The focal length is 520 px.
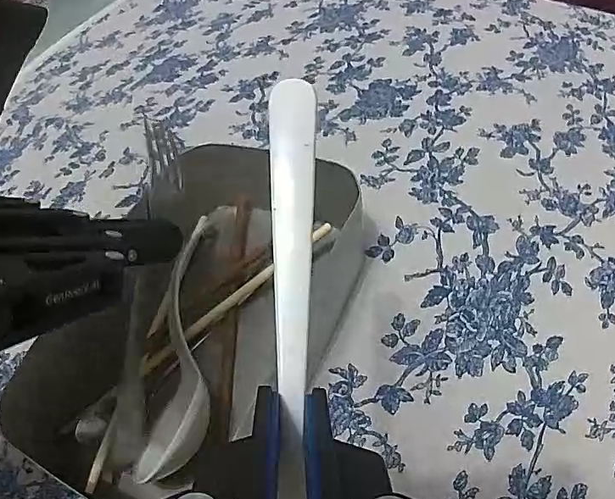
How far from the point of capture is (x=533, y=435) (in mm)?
224

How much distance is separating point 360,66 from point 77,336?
0.33m

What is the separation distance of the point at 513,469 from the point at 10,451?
27.5cm

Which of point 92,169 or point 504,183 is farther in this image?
point 92,169

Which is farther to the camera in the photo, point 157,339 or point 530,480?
point 157,339

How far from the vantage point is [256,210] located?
0.34 meters

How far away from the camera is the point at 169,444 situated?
0.22 m

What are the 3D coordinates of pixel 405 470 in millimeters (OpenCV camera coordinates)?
(46, 102, 225)

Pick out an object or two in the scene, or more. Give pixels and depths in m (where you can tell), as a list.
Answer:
- white plastic fork (290, 214): 0.131 m
- tray (345, 206)

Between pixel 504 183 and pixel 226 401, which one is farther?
pixel 504 183

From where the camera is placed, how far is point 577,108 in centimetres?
37.7

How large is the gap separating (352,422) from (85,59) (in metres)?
0.54

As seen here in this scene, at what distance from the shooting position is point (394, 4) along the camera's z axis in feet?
1.75

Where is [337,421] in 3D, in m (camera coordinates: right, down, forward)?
(0.015, 0.084, 0.247)

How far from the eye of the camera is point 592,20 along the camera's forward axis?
475mm

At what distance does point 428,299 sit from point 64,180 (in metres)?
0.32

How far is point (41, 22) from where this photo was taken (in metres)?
0.12

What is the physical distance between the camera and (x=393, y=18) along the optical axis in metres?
0.51
